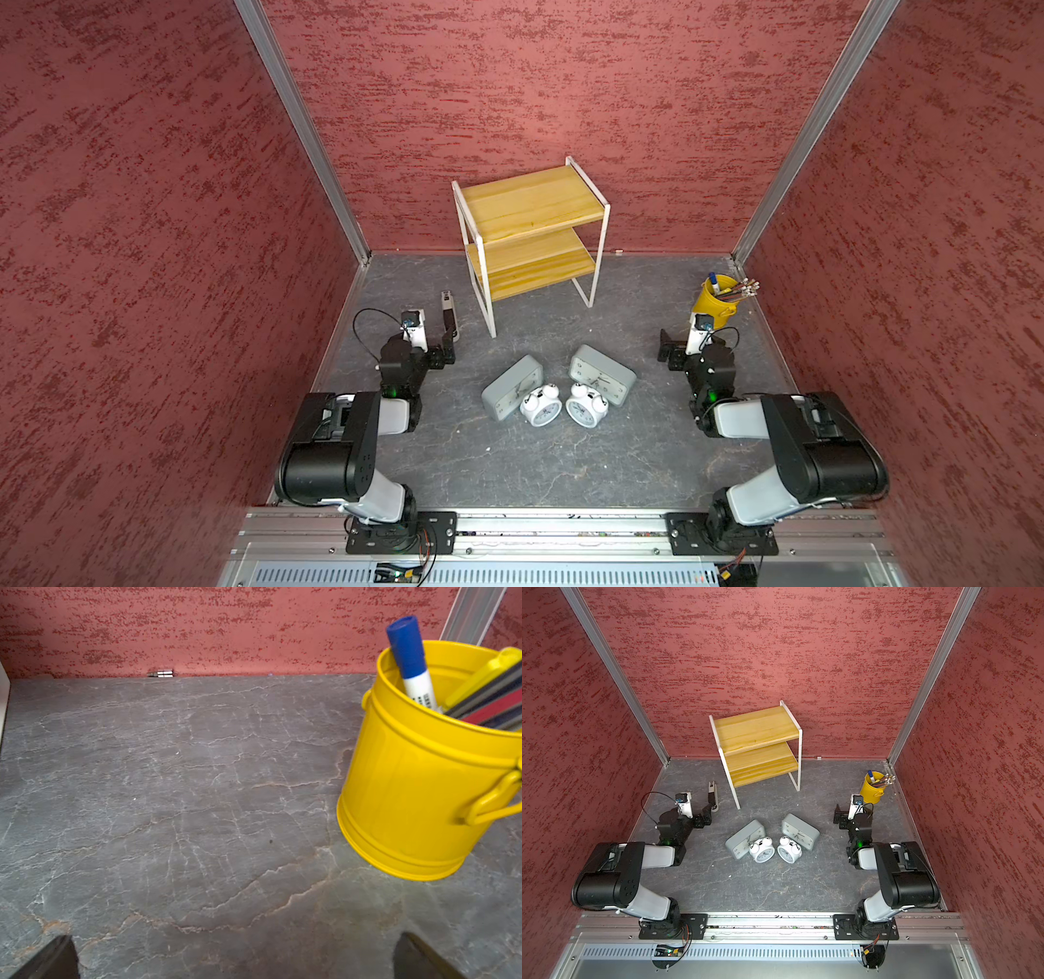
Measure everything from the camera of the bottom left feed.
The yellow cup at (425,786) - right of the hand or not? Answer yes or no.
yes
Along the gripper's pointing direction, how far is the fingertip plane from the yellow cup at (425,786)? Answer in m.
about 0.091 m
